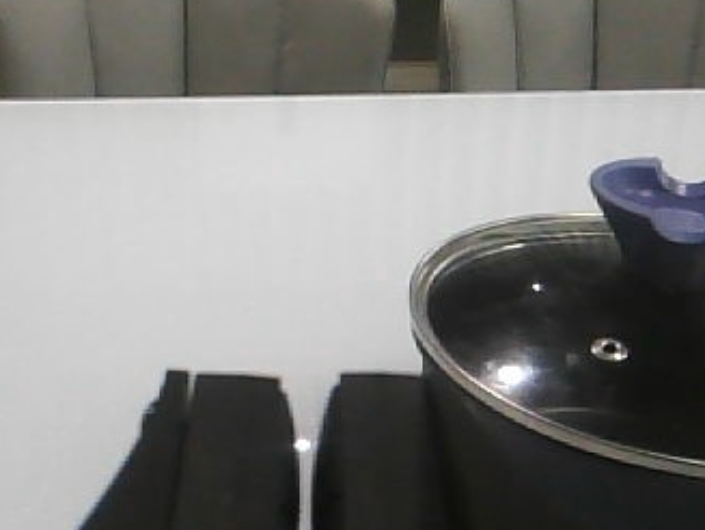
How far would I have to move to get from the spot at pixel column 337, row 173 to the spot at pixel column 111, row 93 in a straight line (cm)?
Approx. 58.7 centimeters
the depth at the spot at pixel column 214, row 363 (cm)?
Approx. 48.8 centimeters
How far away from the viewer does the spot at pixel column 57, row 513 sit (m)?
Approx. 0.389 meters
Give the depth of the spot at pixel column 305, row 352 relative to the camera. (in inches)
Approx. 19.7 inches
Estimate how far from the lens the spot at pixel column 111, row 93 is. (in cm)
Approx. 121.1 centimeters
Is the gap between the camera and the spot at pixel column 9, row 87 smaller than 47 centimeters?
No
